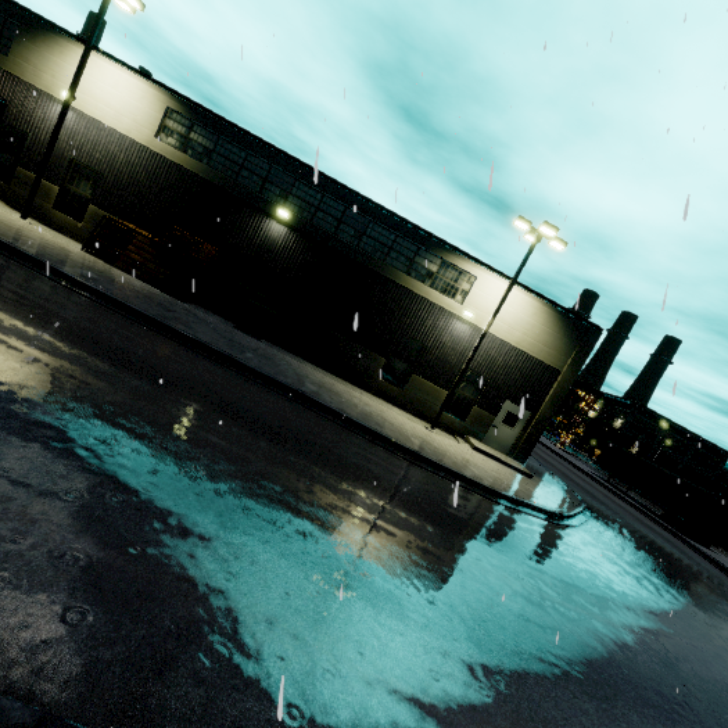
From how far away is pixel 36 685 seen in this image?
282 cm

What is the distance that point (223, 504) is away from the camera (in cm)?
600

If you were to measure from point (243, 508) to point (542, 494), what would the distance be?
608 inches

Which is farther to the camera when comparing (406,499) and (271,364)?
(271,364)

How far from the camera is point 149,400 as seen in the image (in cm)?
817

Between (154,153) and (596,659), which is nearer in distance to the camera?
(596,659)

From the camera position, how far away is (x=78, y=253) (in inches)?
694

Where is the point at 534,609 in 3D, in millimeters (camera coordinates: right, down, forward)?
(3111, 4482, 7684)

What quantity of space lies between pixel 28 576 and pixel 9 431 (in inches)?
95.7

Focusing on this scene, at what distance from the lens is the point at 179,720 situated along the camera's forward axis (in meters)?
3.01

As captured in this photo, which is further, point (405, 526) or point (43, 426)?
point (405, 526)

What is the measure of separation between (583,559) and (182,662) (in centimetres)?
1259

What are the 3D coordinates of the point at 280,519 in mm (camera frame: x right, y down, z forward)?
(-1203, 2284, 6345)

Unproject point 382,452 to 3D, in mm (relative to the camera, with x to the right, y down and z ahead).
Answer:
(543, 2621, 12714)

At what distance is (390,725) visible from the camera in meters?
3.81

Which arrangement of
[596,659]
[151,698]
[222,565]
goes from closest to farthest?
[151,698] < [222,565] < [596,659]

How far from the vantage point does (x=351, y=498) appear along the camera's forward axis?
8.38m

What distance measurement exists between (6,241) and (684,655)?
66.9 ft

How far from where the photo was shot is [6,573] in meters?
3.50

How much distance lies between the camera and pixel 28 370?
23.0 ft

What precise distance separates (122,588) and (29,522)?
44.3 inches

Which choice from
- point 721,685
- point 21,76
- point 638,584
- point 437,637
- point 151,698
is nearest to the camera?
point 151,698

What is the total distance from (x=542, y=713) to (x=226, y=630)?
3990 millimetres
